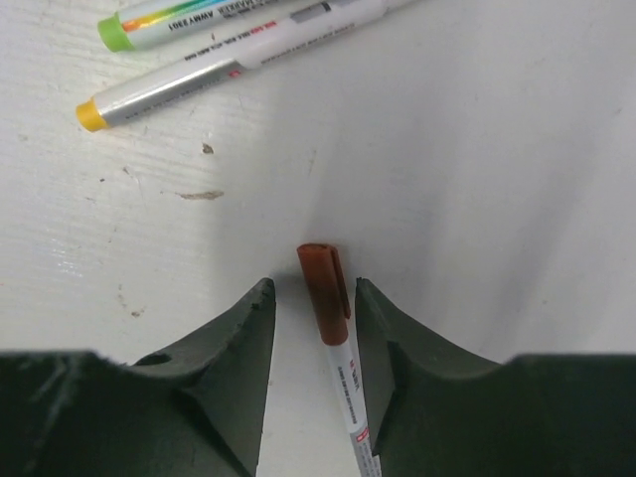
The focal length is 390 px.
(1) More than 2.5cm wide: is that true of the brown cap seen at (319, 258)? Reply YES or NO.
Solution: NO.
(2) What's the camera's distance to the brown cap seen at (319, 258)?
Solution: 13.8cm.
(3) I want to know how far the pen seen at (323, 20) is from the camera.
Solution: 11.5cm.
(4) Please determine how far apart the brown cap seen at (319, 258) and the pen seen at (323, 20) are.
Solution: 7.6cm.
